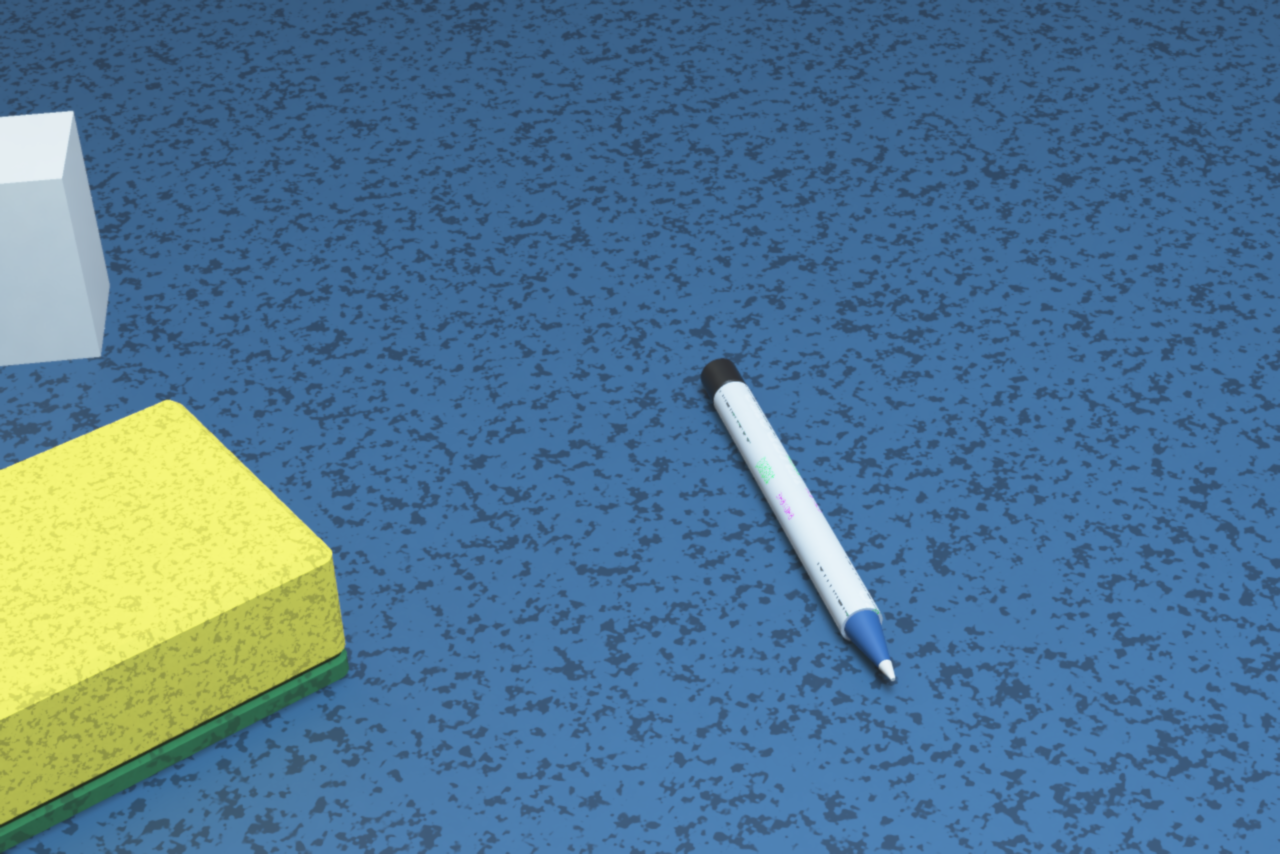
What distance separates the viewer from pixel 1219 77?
2.149 feet

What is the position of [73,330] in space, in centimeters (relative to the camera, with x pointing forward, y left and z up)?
(55.0, 14.2, 2.4)

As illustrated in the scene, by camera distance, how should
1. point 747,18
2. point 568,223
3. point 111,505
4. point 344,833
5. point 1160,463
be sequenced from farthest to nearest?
1. point 747,18
2. point 568,223
3. point 1160,463
4. point 111,505
5. point 344,833

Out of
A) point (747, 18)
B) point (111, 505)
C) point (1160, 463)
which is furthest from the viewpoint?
point (747, 18)

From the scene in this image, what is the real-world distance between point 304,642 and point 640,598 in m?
0.075

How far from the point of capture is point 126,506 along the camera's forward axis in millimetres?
452

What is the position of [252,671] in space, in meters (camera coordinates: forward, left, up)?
(0.441, 0.078, -0.049)

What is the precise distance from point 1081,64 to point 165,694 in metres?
0.364

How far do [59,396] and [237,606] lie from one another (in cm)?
13.7

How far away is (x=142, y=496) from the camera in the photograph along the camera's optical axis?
1.492 feet

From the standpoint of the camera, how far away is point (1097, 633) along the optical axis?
1.521ft

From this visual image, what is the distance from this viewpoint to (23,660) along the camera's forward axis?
1.365 ft

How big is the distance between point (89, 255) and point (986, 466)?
0.754 ft

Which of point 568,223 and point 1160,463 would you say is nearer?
point 1160,463

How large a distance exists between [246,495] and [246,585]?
2.9cm

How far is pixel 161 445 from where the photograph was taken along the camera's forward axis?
1.537ft

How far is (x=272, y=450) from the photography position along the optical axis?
52.3 cm

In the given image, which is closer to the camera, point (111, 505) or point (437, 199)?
point (111, 505)

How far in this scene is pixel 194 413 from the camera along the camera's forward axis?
0.535m

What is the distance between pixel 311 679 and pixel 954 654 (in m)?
0.134

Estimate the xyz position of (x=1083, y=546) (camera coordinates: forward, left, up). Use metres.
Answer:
(0.486, -0.098, -0.026)

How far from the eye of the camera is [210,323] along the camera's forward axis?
0.566 metres
